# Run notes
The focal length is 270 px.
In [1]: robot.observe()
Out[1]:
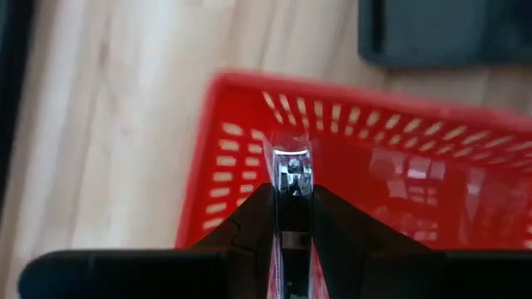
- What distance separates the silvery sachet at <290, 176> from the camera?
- ~3.8 inches
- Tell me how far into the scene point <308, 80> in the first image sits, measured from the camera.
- ~5.6 inches
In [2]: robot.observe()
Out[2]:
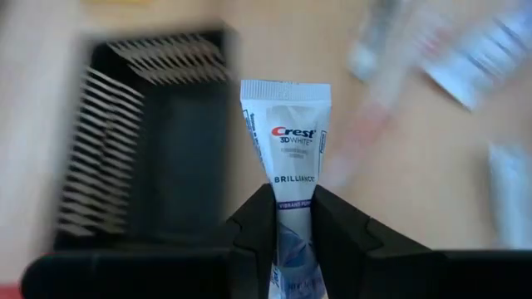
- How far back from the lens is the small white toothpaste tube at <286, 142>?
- ~3.7 inches
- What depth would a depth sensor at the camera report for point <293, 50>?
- ~8.5 inches
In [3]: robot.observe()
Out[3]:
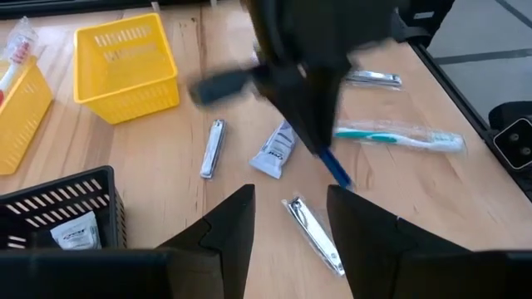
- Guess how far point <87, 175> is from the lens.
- ~9.4 inches
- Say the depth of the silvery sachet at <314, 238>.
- ~9.9 inches
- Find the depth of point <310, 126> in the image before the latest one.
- ~3.8 inches
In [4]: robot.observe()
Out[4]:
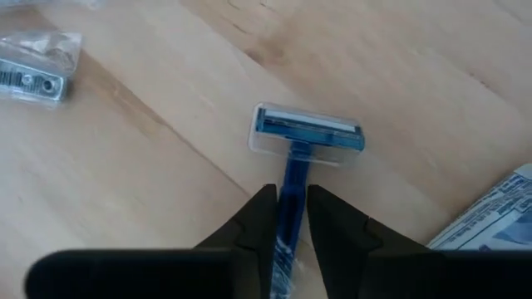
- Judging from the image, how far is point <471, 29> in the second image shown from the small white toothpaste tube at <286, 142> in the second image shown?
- ~7.4 inches
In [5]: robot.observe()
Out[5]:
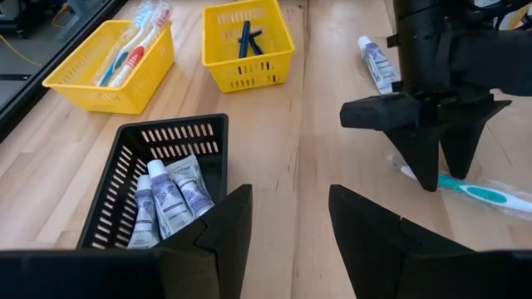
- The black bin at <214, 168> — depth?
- ~11.6 inches
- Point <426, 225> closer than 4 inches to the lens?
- no
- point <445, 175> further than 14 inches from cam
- no
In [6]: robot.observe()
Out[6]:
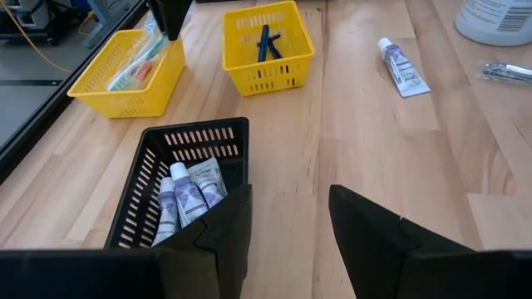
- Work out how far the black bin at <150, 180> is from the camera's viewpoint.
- ~10.6 inches
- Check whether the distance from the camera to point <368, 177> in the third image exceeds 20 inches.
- no
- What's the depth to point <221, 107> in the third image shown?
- ~13.9 inches
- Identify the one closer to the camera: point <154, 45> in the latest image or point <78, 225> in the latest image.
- point <78, 225> in the latest image
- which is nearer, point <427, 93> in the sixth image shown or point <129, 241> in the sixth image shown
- point <129, 241> in the sixth image shown
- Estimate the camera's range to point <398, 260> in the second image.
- ~1.8 inches
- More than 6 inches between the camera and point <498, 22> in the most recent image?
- yes
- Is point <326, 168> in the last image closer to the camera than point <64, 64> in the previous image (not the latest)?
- yes
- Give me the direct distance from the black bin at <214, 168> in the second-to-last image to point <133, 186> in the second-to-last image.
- ~3.3 inches
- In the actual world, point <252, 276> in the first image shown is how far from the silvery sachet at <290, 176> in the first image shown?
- ~1.8 inches
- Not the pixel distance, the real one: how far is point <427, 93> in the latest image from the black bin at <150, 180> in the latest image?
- ~13.4 inches
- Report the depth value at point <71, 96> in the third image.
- ~14.5 inches
